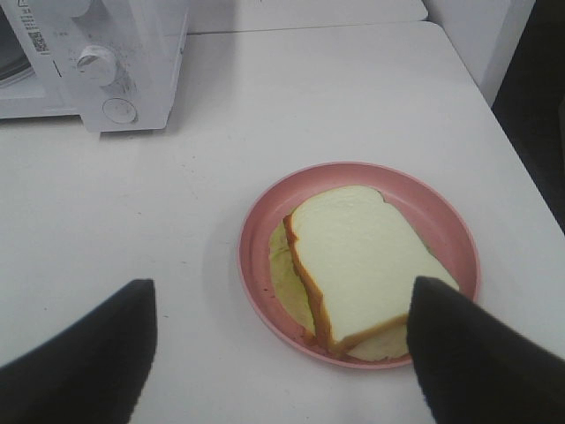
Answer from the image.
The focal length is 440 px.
<question>Looking at the image, does the sandwich located at (353, 256) sit to the right of the end effector?
1: No
2: Yes</question>
<answer>2</answer>
<question>how far ahead of the gripper tips is the round pink plate located at (441, 216) along its axis
1: 27.7 cm
2: 41.1 cm</question>
<answer>1</answer>
<question>Would the hand remain short of the sandwich located at (353, 256) following a 8.7 cm forward move along its axis?
1: No
2: Yes</question>
<answer>2</answer>
<question>How far left/right must the TCP travel to sit in line with the round pink plate located at (441, 216)?
1: left by 15.6 cm
2: right by 15.6 cm</question>
<answer>2</answer>
